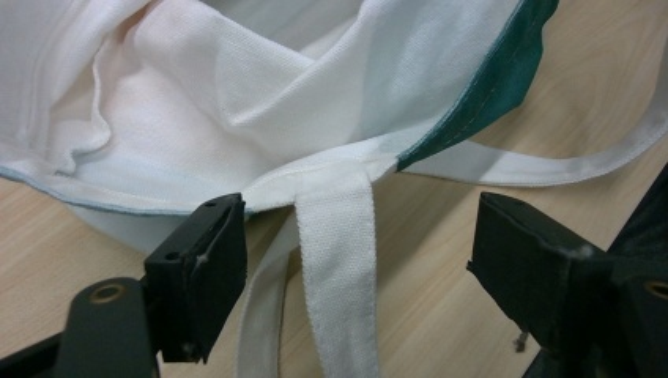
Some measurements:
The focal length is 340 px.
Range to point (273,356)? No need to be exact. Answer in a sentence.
The camera is separated from point (273,356) by 15 centimetres.
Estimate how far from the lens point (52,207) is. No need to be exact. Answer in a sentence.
From the viewpoint of this photo, point (52,207) is 17 centimetres away.
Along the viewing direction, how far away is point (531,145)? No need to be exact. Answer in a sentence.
Relative to the camera, point (531,145) sits at a depth of 20 centimetres.
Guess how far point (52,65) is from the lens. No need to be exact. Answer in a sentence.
Point (52,65) sits 15 centimetres from the camera.
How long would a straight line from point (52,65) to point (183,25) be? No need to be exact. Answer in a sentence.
distance from point (52,65) to point (183,25) is roughly 7 centimetres
